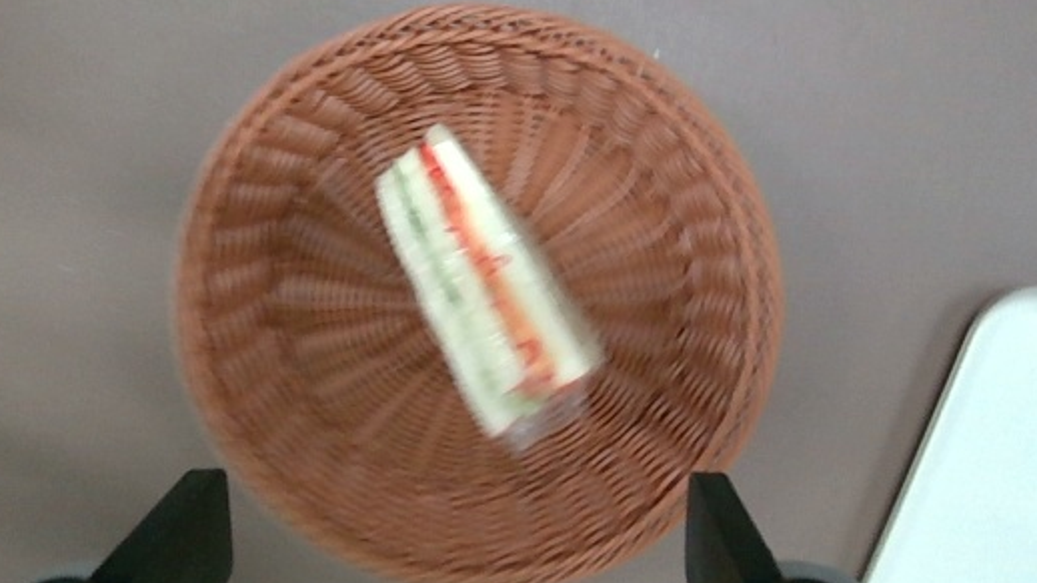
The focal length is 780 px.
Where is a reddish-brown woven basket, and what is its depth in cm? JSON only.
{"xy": [327, 399], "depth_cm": 42.8}
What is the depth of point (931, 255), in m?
0.422
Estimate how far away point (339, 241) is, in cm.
41.3
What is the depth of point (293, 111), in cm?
36.5
